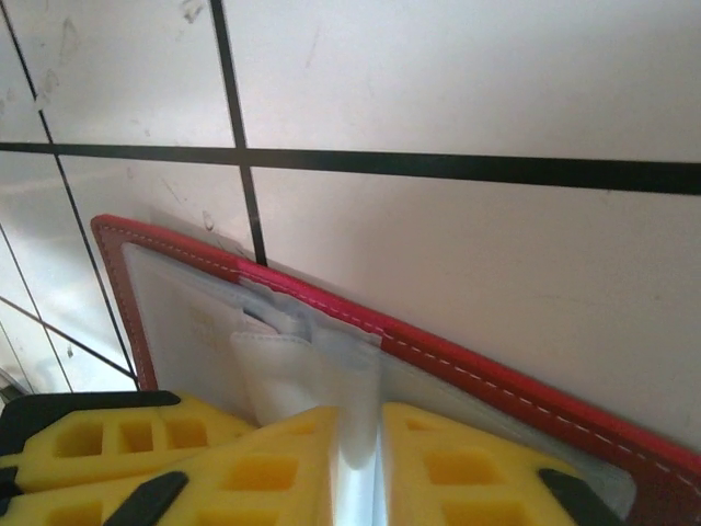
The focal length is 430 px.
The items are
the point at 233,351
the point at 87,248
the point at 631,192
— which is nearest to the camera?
the point at 631,192

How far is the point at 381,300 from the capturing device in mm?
89

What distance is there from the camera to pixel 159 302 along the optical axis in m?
0.131

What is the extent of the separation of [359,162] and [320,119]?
0.037 feet

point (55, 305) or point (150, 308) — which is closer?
point (150, 308)

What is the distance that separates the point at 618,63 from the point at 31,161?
0.644ft

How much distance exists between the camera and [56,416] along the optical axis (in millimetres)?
104

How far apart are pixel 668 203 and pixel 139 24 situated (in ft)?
0.366

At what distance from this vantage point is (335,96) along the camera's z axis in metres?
0.077

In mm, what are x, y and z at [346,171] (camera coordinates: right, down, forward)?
(-1, -18, 81)

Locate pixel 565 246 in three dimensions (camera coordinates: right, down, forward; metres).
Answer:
(0.032, -0.003, 0.063)

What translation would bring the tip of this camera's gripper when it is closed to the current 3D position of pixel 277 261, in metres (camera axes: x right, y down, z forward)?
(-0.019, -0.036, 0.010)

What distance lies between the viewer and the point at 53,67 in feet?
0.429

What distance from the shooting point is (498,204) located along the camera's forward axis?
2.63 inches

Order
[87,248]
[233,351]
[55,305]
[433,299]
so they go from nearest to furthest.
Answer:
1. [433,299]
2. [233,351]
3. [87,248]
4. [55,305]

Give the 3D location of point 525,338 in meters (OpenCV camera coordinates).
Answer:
(0.030, 0.012, 0.073)

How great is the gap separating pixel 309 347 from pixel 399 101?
0.179ft

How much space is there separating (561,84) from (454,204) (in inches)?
0.90

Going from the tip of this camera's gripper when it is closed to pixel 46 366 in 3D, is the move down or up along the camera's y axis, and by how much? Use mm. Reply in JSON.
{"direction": "down", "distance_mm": 31}

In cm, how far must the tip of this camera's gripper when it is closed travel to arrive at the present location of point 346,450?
1.1

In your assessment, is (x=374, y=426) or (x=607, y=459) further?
(x=374, y=426)

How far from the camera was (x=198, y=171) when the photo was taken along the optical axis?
0.354ft

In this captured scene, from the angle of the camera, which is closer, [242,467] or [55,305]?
[242,467]

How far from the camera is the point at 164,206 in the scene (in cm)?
12.3

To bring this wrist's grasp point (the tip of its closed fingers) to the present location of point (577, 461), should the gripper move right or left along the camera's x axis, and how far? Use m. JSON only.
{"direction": "right", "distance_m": 0.035}

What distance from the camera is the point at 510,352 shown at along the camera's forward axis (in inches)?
2.97
